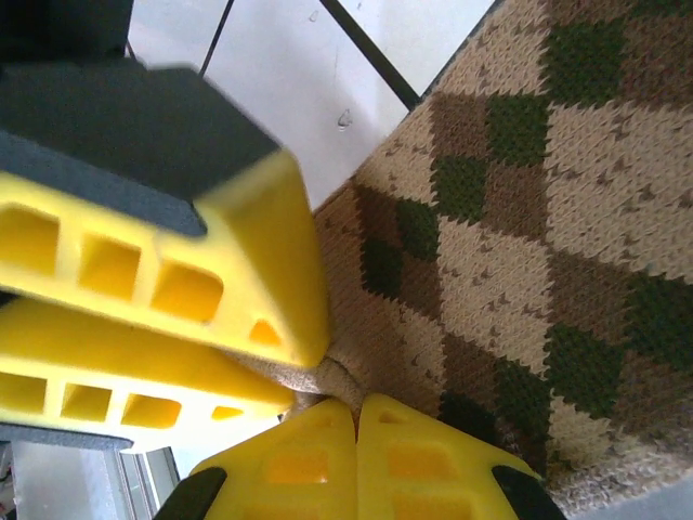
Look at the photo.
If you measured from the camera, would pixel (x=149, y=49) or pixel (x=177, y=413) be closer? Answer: pixel (x=177, y=413)
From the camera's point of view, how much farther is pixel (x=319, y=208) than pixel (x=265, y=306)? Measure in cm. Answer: 4.6
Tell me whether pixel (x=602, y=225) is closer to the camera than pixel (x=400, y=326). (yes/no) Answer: yes
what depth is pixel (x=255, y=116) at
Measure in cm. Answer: 15.0
